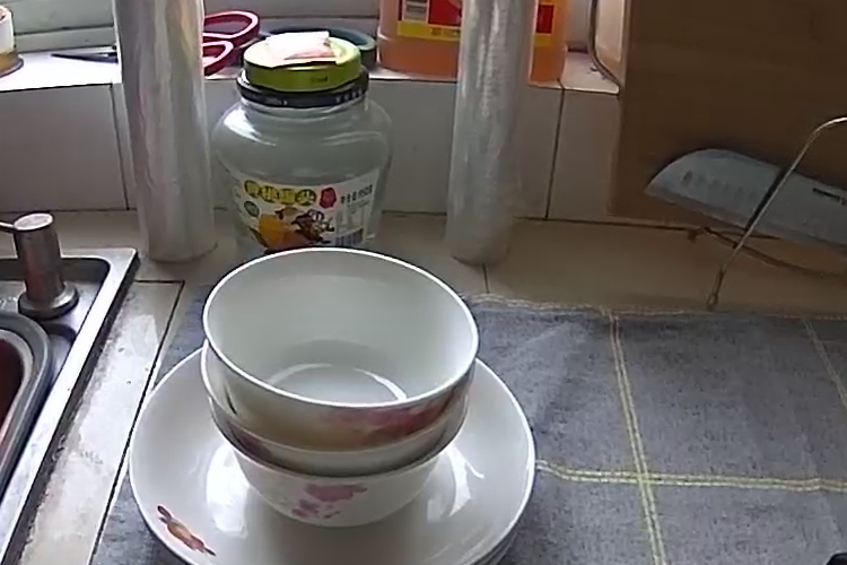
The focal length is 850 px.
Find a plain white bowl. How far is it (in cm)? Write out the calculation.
Position in the image: (338, 347)
Endpoints: (210, 349), (477, 349)
Size in pixels = 477 − 210 = 267 px
Actual size ≈ 10.7 cm
Depth = focal length × actual size / size in pixels = 850 × 10.7 / 267 = 34.1 cm
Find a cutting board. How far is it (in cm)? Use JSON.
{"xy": [789, 6], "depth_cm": 46.5}
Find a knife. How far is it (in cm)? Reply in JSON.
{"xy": [726, 184], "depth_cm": 50.8}
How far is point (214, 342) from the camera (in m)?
0.315
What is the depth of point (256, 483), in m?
0.349
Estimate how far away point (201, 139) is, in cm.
54.1
